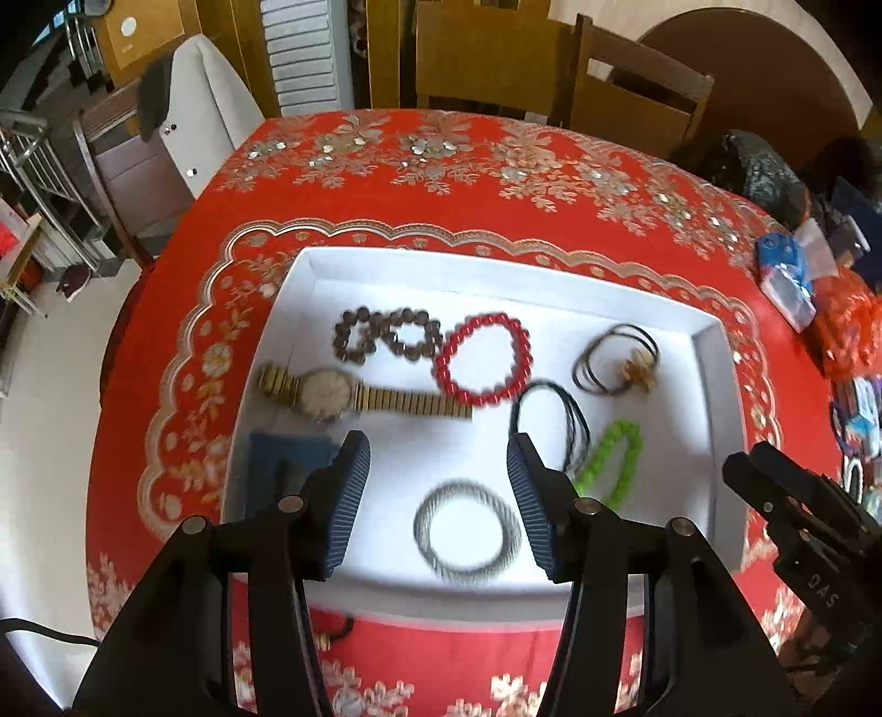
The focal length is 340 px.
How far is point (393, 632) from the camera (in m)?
0.15
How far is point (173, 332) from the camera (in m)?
0.22
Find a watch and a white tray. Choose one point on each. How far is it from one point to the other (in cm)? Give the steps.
Watch: at (323, 394), depth ≈ 19.4 cm
White tray: at (690, 419), depth ≈ 20.9 cm
Gap across the image ≈ 26.7 cm
Depth gap = 20.9 - 19.4 = 1.5 cm
Total distance = sqrt(gap across the image^2 + depth gap^2) = sqrt(26.7^2 + 1.5^2) = 26.7 cm
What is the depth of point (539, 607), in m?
0.15
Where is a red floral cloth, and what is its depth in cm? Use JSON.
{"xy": [414, 180], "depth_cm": 29.4}
